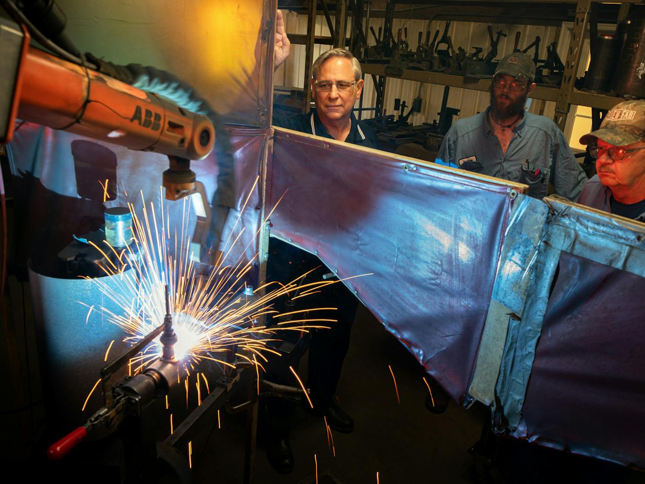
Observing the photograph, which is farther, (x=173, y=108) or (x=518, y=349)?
(x=518, y=349)

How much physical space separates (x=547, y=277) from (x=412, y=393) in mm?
2282

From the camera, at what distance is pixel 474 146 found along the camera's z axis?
2.92 meters

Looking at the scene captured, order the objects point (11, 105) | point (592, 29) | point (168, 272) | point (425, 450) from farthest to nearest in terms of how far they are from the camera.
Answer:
point (592, 29) → point (425, 450) → point (168, 272) → point (11, 105)

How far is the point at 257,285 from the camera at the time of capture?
2.09 meters

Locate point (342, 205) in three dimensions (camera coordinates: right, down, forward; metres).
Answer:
(0.08, -0.14, 1.71)

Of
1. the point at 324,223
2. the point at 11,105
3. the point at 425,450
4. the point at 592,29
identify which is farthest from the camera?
the point at 592,29

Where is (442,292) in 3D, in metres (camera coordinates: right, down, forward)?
(0.40, 0.17, 1.48)

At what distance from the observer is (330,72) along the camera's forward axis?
8.18 feet

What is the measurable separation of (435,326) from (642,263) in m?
0.66

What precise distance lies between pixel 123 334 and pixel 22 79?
4.90 ft

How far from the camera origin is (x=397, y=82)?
379 inches

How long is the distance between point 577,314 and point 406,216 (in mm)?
590

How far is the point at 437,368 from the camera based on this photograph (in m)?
1.55

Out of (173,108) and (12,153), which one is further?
(12,153)

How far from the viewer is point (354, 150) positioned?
1580mm

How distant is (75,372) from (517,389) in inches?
73.1

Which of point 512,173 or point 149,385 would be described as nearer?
point 149,385

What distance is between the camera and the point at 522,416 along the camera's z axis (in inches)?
53.2

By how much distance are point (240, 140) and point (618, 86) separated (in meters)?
3.26

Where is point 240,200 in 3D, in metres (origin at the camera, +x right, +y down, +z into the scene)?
(-0.36, -0.18, 1.94)

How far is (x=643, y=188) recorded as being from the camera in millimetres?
1950

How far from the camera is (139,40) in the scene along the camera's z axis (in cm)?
149
